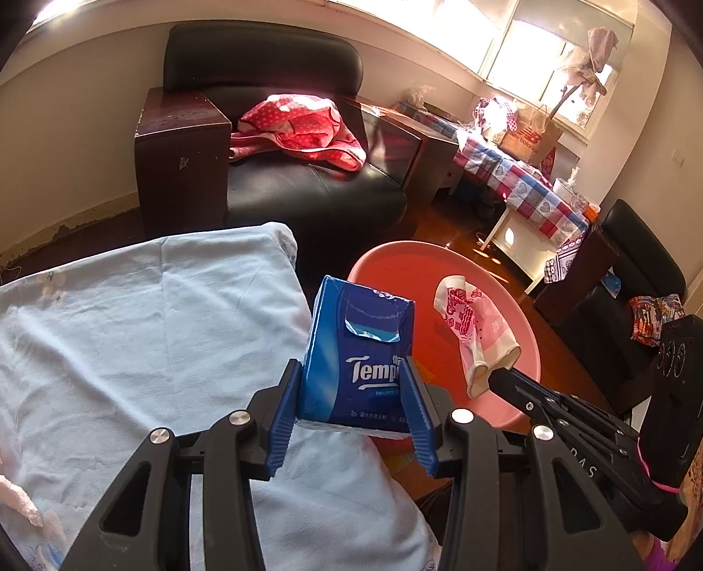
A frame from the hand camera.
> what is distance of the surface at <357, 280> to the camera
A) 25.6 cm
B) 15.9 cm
A
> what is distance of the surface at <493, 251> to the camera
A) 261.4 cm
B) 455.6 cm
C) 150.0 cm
C
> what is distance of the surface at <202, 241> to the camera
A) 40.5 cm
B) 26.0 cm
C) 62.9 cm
B
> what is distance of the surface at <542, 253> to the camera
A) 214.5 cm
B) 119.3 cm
B
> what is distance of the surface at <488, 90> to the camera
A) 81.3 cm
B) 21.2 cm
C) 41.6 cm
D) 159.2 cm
D
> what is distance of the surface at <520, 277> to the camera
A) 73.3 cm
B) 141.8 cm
B
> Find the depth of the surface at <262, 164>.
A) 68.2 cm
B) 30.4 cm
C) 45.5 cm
A
